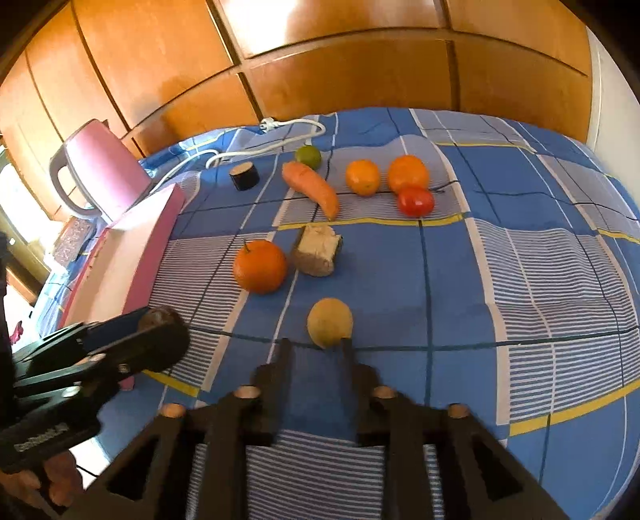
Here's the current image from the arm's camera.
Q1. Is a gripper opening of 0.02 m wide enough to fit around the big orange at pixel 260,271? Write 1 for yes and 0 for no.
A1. 0

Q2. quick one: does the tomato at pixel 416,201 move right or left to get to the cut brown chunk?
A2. Left.

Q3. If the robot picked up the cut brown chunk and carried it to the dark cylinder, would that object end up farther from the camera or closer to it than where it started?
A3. Farther.

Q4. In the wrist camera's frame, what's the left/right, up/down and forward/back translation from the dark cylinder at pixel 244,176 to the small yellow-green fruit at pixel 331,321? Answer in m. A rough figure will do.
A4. Right by 0.09 m / down by 0.15 m / back by 0.15 m.

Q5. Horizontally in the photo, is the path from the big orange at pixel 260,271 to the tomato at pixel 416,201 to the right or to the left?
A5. Right.

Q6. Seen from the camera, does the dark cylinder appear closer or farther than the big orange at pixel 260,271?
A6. Farther.

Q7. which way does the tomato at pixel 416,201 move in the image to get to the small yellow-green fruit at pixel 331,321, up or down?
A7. Down.

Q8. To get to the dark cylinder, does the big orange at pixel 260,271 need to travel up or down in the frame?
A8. Up.

